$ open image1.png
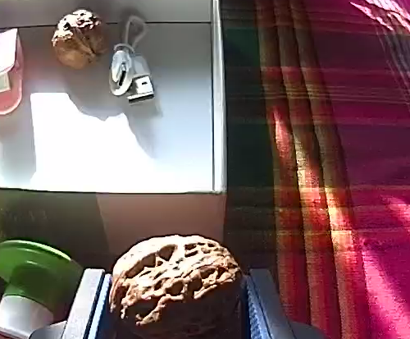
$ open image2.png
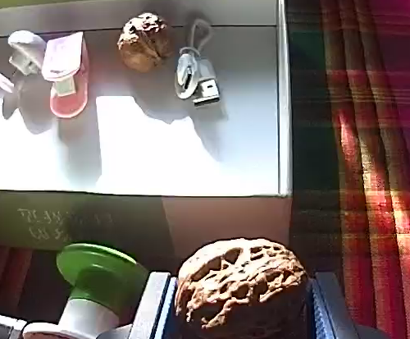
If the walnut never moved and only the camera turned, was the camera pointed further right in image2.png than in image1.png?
no
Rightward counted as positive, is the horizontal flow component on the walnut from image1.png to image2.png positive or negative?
positive
